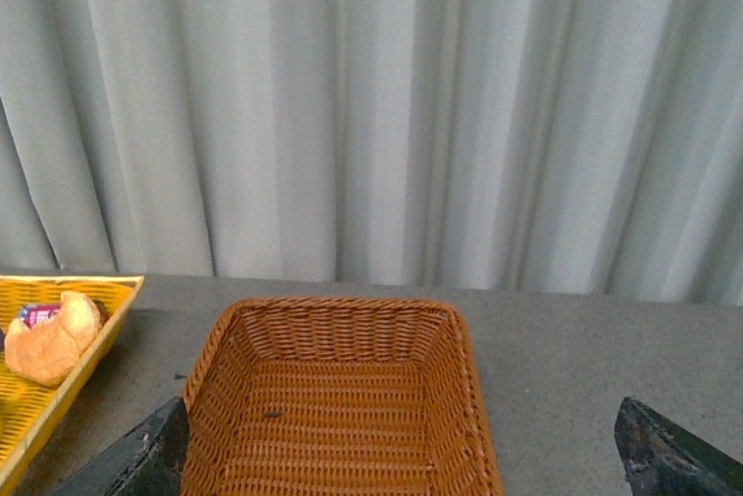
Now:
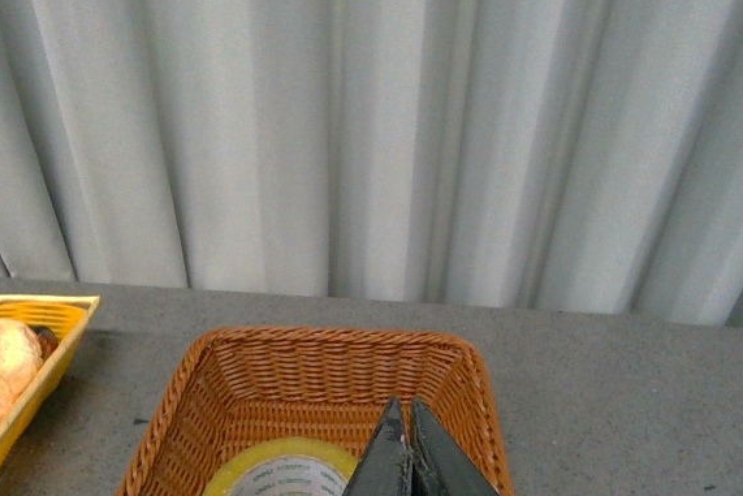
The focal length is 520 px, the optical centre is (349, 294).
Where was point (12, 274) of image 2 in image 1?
[61, 266]
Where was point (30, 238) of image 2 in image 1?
[79, 233]
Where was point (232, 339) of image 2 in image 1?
[256, 306]
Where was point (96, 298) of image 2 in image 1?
[141, 278]
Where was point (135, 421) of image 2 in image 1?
[176, 376]
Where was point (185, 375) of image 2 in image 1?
[219, 332]
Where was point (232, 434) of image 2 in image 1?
[257, 383]
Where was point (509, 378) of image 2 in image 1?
[491, 343]
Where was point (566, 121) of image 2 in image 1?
[537, 127]
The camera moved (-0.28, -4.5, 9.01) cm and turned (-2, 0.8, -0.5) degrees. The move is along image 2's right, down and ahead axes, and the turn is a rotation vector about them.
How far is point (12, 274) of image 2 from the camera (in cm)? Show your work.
Same point in image 1: (61, 266)
Lens distortion: small
With the camera's turn undone = (61, 266) rotated by (2, -0.8, 0.5) degrees = (51, 245)
Parallax in x = 51 - 12 = 39 px
Pixels from centre = 51 - 349 = -298 px
Depth = (focal length · move right - pixels from centre · move ahead) / parallax = (520 · (-0.28) - (-298) · 9.01) / 39 = (-145.6 - (-2684.98)) / 39 = 2539.38 / 39 = 65.1 cm
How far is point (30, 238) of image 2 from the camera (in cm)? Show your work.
Same point in image 1: (79, 233)
Lens distortion: small
With the camera's turn undone = (79, 233) rotated by (2, -0.8, 0.5) degrees = (69, 212)
Parallax in x = 69 - 30 = 39 px
Pixels from centre = 69 - 349 = -280 px
Depth = (focal length · move right - pixels from centre · move ahead) / parallax = (520 · (-0.28) - (-280) · 9.01) / 39 = (-145.6 - (-2522.8)) / 39 = 2377.2 / 39 = 61.0 cm
